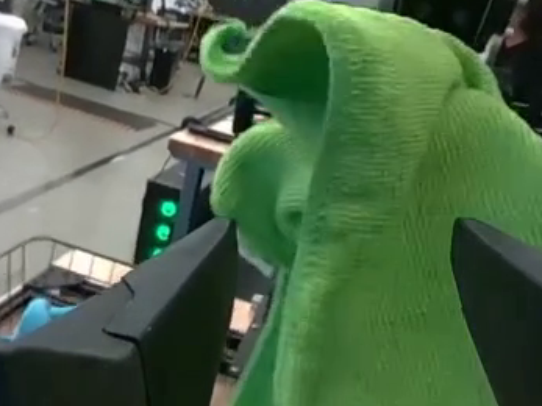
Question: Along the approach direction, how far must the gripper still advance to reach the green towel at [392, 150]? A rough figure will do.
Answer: ~4 centimeters.

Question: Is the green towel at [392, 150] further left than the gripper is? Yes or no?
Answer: No.

